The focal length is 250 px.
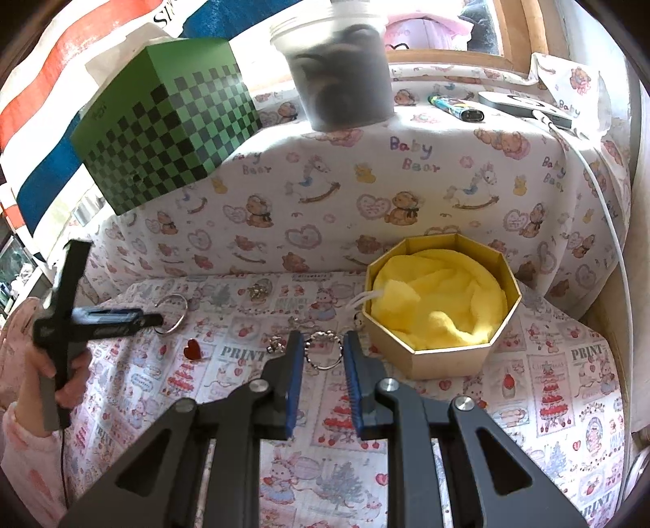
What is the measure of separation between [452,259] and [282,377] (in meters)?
0.181

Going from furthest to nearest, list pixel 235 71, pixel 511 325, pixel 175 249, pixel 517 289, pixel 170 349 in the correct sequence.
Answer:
pixel 175 249 > pixel 170 349 > pixel 235 71 > pixel 511 325 > pixel 517 289

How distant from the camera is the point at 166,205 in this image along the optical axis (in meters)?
0.232

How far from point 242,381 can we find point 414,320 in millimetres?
153

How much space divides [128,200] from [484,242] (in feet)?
1.216

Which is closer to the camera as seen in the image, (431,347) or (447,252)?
(431,347)

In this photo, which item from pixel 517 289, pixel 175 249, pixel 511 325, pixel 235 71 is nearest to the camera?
pixel 517 289

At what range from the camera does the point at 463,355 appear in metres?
0.129

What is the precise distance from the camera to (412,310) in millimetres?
154

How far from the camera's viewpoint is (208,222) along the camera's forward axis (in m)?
0.245

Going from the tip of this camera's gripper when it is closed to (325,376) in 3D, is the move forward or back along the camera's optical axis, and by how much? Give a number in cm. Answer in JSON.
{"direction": "forward", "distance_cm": 5.7}

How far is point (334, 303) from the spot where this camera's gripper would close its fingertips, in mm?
108

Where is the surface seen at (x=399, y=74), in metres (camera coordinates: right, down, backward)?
(0.080, -0.209, -0.189)

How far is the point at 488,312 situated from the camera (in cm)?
14.7

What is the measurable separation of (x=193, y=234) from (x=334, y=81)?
0.730ft

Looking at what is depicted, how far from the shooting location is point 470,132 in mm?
131

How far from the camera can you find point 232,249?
0.271 meters

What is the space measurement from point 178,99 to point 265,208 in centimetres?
12.8

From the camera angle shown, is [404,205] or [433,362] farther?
[404,205]

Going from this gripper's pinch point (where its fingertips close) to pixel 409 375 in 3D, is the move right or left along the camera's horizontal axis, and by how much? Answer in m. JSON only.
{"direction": "right", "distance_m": 0.059}

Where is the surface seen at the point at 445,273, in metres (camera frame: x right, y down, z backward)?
(0.107, -0.001, -0.199)

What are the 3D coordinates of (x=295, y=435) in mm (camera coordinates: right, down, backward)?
(-20, 119, -155)

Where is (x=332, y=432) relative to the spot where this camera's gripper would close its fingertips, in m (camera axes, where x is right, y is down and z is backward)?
(0.006, 0.077, -0.023)

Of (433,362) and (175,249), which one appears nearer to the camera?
(433,362)

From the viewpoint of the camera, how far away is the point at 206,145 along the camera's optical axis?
17.0 cm

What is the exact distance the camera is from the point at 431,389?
0.497 feet

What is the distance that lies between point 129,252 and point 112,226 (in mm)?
55
